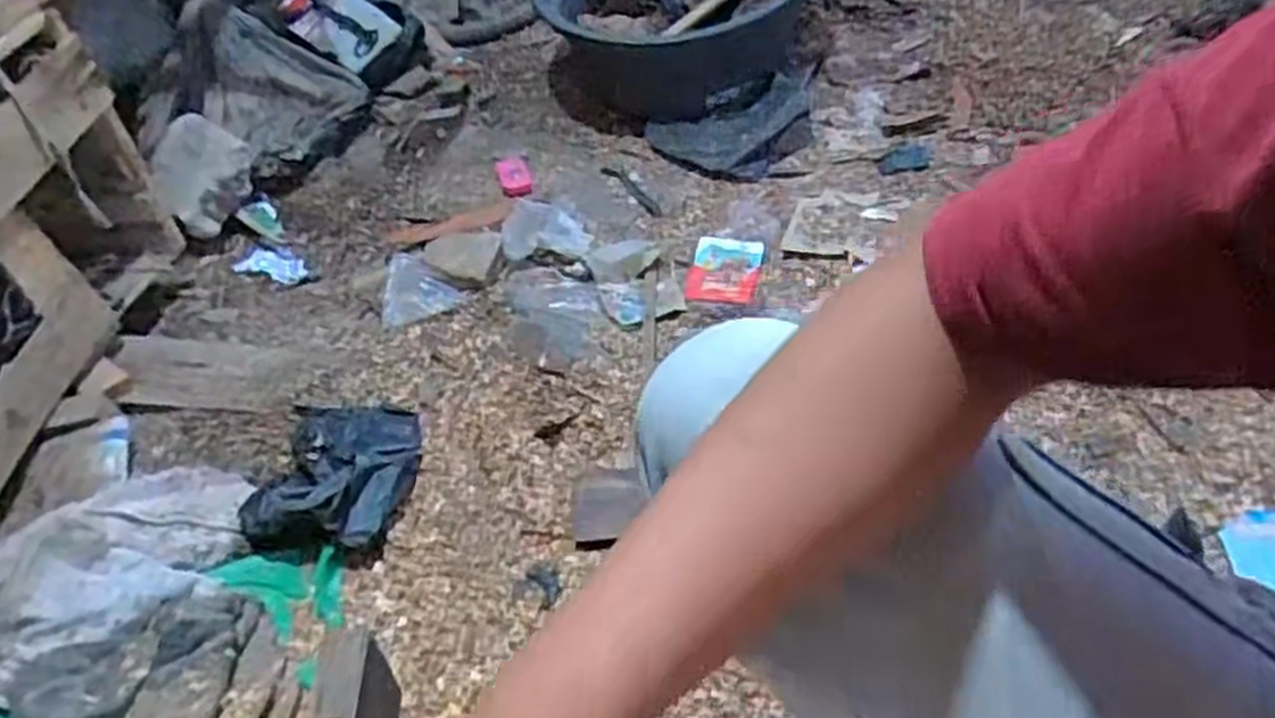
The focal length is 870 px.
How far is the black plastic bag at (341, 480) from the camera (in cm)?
97.1
